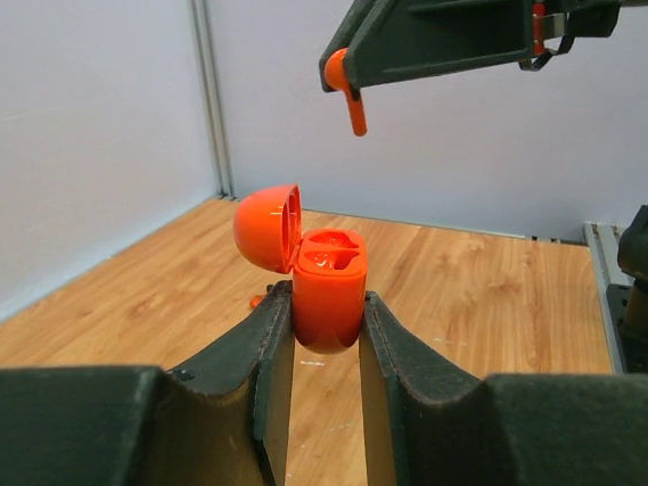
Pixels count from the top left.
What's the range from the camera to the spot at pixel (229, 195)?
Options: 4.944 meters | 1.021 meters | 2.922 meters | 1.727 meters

1.021 meters

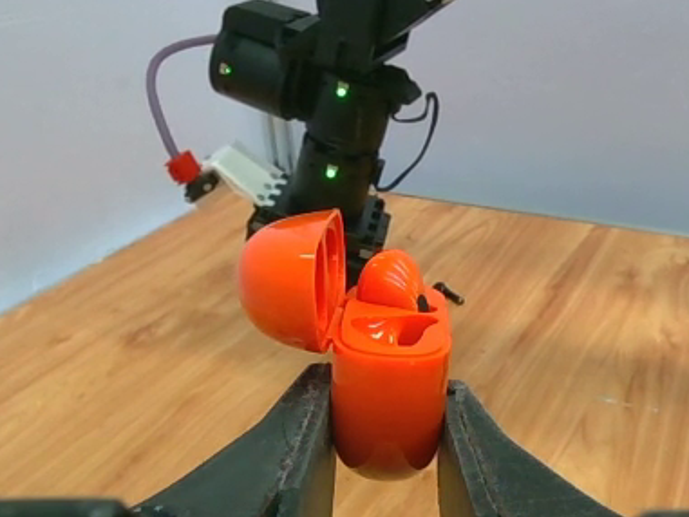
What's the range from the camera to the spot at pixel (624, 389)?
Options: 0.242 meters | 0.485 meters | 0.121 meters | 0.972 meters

0.485 meters

